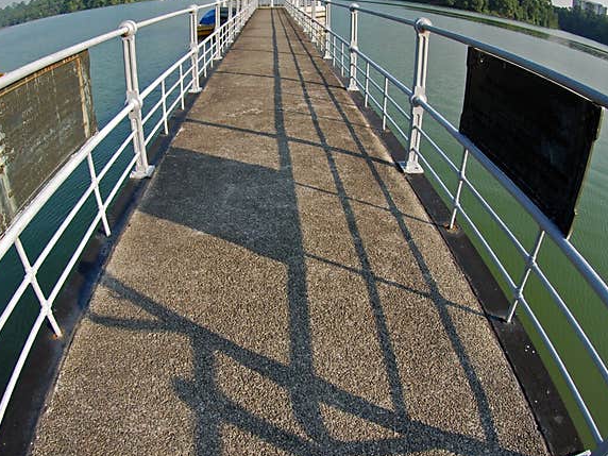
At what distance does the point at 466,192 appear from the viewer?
33.9 ft

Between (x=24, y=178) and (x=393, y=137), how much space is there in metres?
4.17

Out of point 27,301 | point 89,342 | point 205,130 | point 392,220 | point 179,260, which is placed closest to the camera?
point 89,342

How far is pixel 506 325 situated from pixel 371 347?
2.58 feet

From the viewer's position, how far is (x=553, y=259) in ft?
27.4

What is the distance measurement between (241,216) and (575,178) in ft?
7.80

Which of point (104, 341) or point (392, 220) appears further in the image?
point (392, 220)

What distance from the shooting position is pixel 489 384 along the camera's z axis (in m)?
2.27

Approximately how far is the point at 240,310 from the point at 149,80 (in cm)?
2249

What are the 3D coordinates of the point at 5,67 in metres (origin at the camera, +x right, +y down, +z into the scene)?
(-22.88, -12.29, 35.60)

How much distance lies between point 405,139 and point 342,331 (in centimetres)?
311

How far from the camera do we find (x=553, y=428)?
6.72 feet

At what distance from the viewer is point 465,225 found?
9529mm

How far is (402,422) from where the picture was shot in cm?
206

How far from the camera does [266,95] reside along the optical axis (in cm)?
725

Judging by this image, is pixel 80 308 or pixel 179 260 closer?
pixel 80 308

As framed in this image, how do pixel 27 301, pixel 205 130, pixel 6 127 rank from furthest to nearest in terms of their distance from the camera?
pixel 27 301, pixel 205 130, pixel 6 127

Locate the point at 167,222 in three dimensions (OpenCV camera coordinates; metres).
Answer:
(-1.06, -0.04, 3.61)

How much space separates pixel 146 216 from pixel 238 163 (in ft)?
4.35

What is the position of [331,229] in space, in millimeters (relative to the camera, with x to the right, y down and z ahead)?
(199, 10, 3539)

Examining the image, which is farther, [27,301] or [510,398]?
[27,301]

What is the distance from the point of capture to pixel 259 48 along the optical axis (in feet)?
39.8

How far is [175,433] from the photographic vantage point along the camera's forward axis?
77.9 inches
